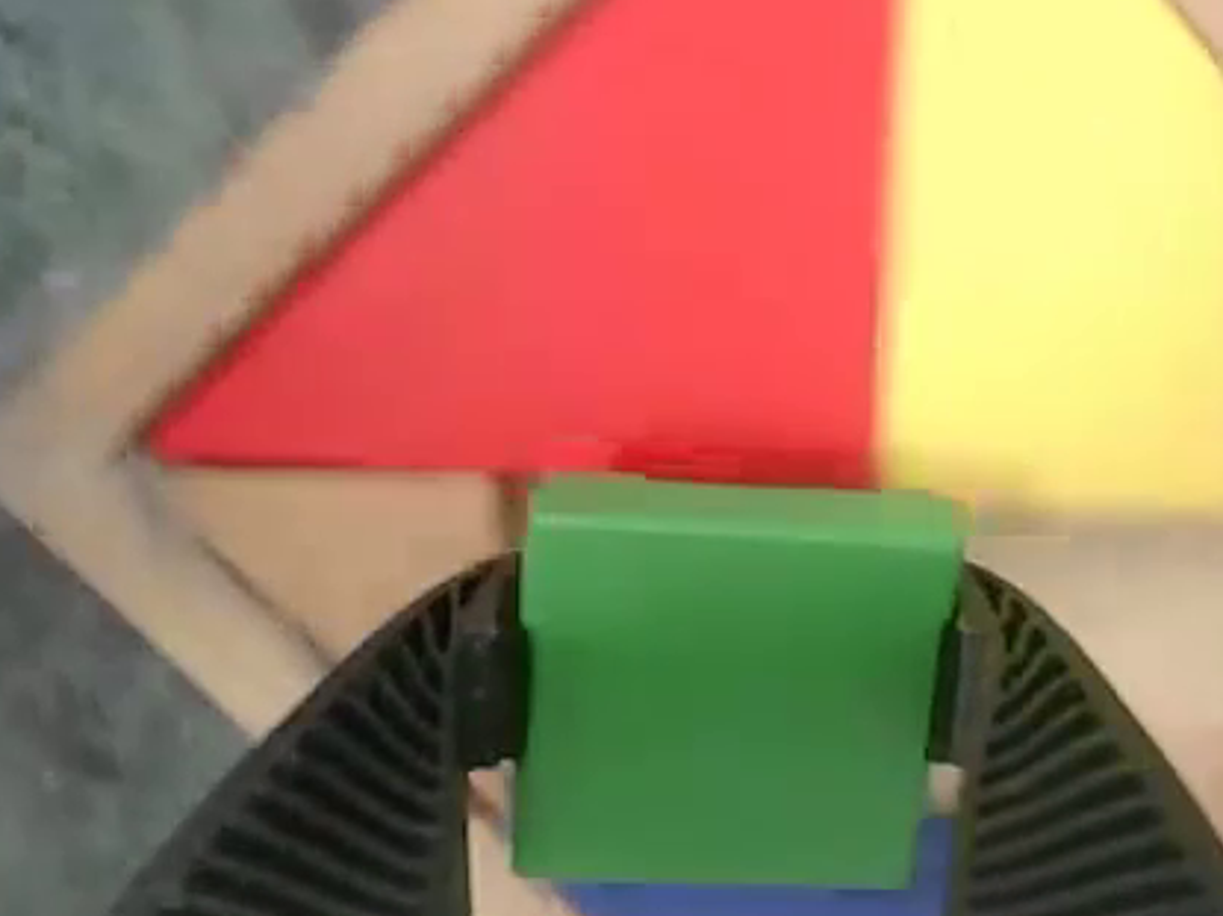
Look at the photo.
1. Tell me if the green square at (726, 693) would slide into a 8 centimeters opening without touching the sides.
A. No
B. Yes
B
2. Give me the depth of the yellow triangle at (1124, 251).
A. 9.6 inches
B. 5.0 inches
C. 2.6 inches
B
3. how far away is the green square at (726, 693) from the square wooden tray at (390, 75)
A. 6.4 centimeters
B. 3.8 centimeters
A
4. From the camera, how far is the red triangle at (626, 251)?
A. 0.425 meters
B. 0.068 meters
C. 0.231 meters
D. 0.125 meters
D
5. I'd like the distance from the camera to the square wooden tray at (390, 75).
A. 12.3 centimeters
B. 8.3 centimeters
A
